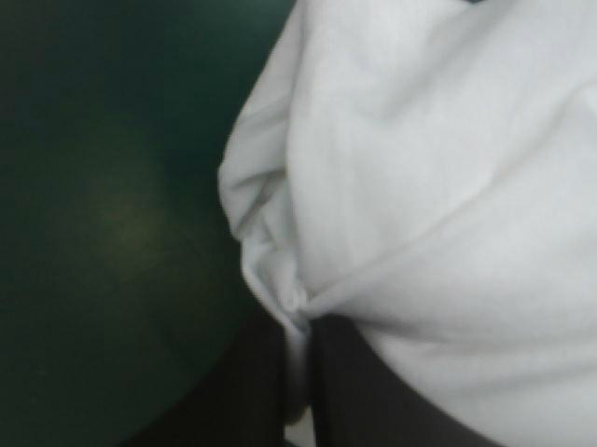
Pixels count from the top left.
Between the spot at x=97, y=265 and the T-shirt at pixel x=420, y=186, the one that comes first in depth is the T-shirt at pixel x=420, y=186.
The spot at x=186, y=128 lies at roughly 13.4 centimeters from the camera.
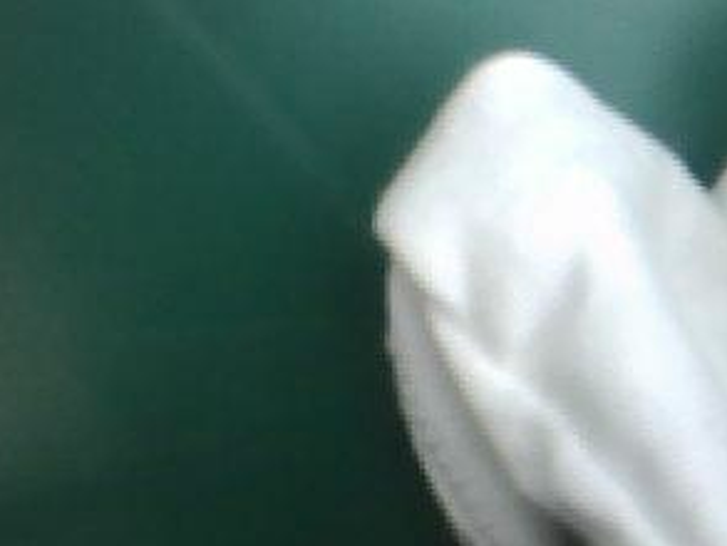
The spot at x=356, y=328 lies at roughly 11.2 centimeters from the camera.
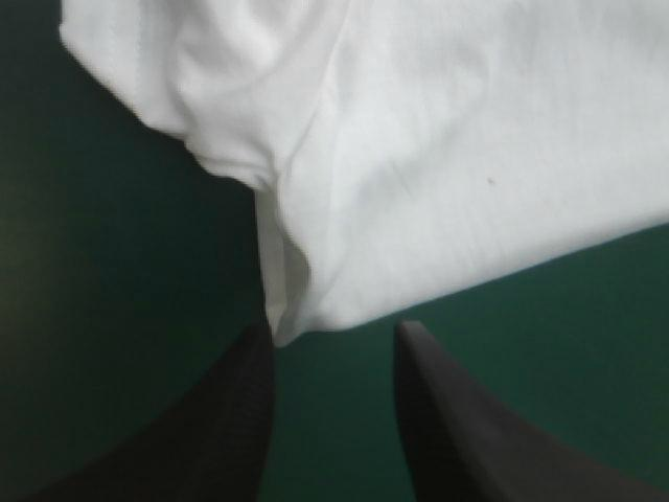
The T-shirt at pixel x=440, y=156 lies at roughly 17.1 centimeters from the camera.
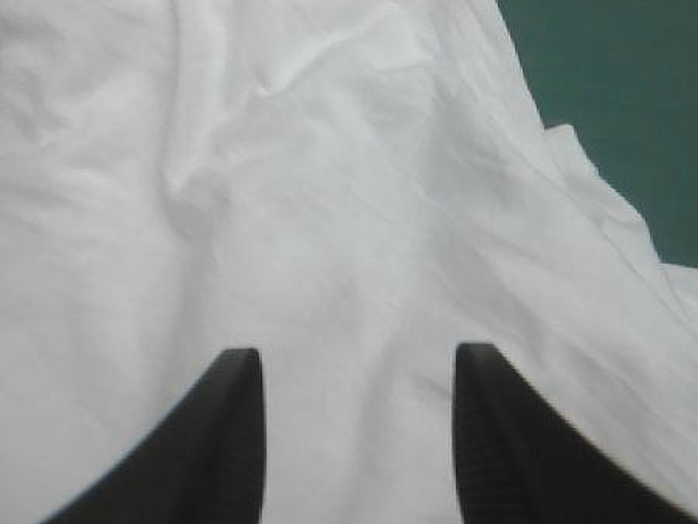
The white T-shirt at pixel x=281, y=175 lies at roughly 24.7 centimeters from the camera.
